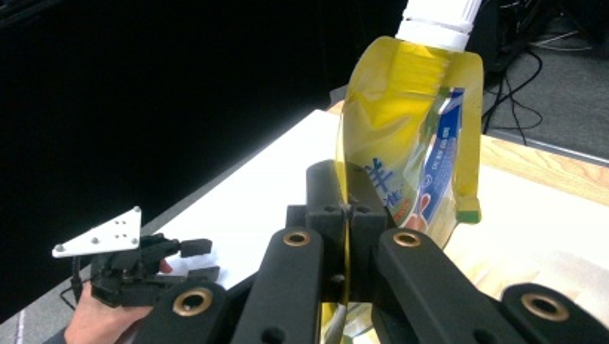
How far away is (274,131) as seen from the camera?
136.6cm

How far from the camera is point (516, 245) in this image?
1.096 ft

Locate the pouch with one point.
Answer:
(409, 129)

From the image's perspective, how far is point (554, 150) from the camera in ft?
4.11

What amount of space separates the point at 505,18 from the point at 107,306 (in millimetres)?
2056

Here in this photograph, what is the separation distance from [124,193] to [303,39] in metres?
0.89

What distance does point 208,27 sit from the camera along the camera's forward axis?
1.05 meters

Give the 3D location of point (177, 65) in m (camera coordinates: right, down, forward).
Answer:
(-0.411, -0.344, 1.038)

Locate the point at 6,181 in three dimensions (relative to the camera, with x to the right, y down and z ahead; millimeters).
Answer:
(-839, 27, 894)

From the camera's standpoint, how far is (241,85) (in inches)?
47.24

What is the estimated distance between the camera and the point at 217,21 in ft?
3.48

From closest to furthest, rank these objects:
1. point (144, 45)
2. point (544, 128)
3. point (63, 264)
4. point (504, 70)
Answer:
point (144, 45) < point (63, 264) < point (544, 128) < point (504, 70)

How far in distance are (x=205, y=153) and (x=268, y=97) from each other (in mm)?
331

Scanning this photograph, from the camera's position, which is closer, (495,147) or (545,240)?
(545,240)

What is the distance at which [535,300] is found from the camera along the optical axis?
0.187ft

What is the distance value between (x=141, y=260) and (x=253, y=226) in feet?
0.52

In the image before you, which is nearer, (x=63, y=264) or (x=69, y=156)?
(x=69, y=156)

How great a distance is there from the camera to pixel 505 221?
35.6 centimetres
